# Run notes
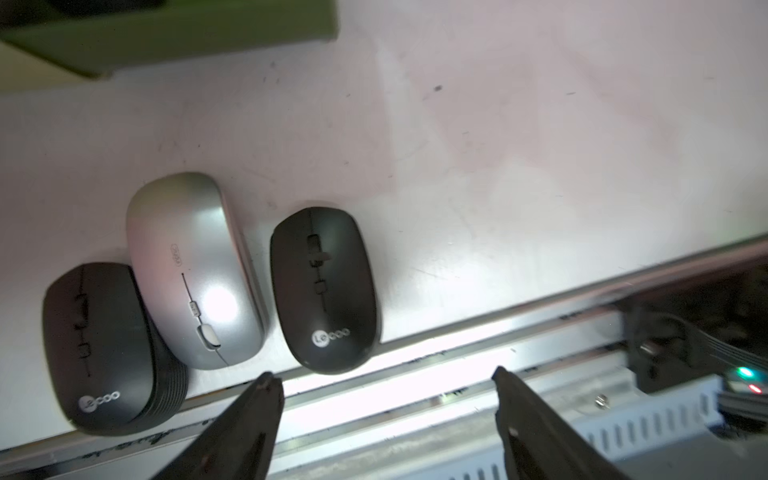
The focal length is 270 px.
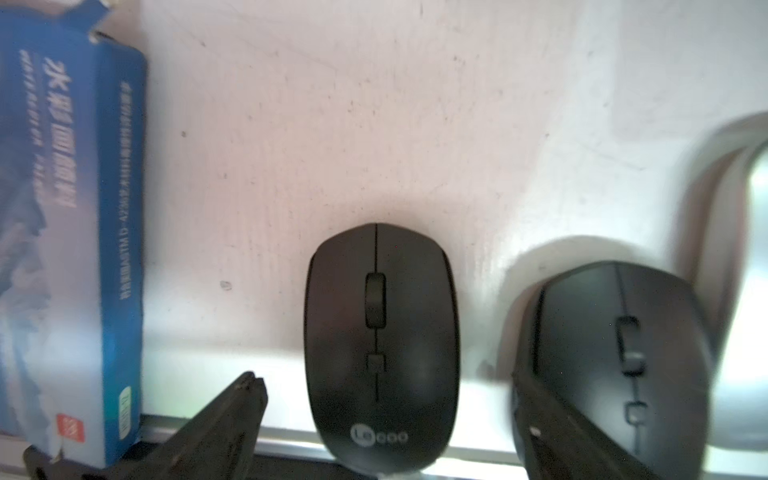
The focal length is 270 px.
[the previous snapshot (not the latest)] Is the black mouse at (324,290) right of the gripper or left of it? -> Left.
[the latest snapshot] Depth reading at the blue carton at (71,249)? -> 0.105 meters.
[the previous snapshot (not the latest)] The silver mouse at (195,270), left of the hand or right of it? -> Left.
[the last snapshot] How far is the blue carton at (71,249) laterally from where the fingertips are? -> Left by 0.123 meters.
